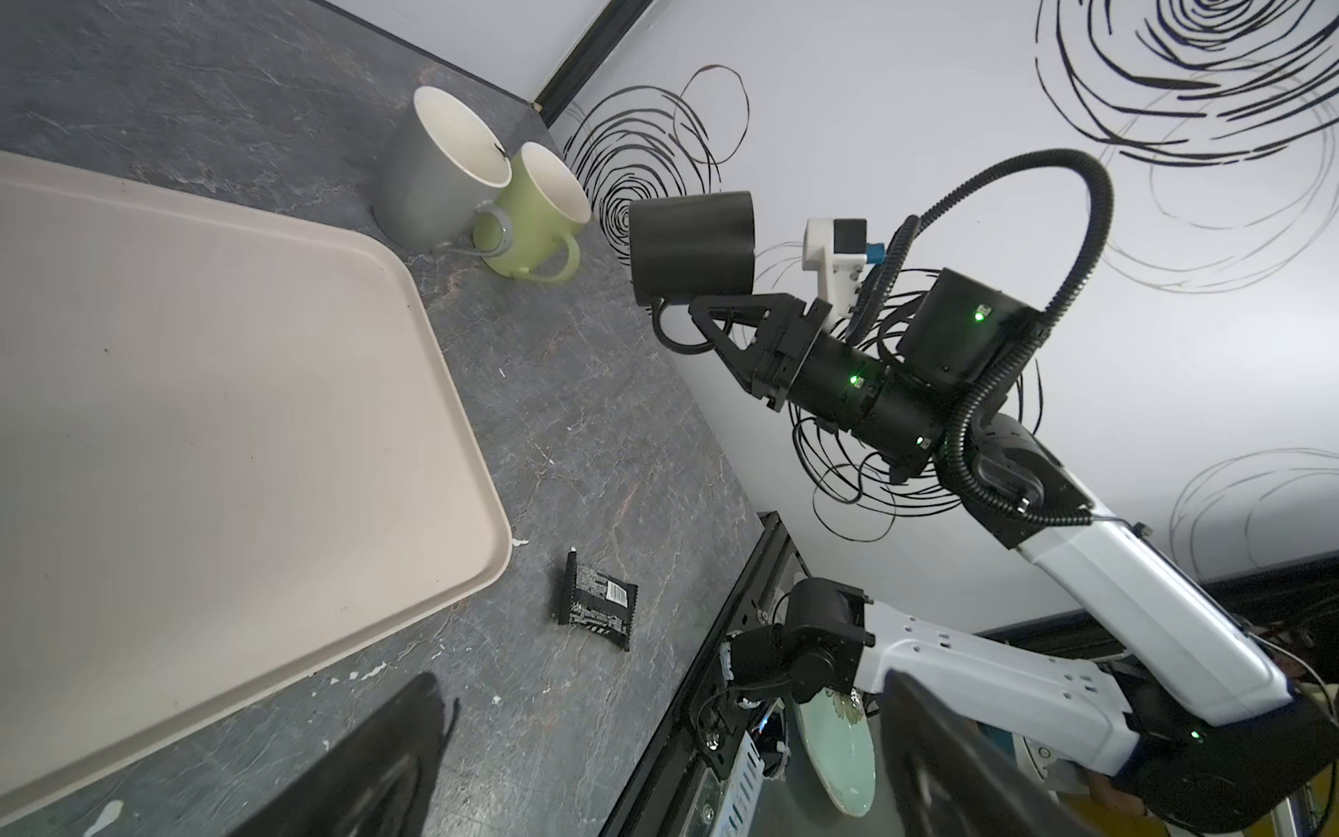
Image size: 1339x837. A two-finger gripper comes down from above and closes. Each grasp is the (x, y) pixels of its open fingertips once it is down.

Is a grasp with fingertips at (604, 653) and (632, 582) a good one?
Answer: No

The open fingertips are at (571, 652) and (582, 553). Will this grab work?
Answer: Yes

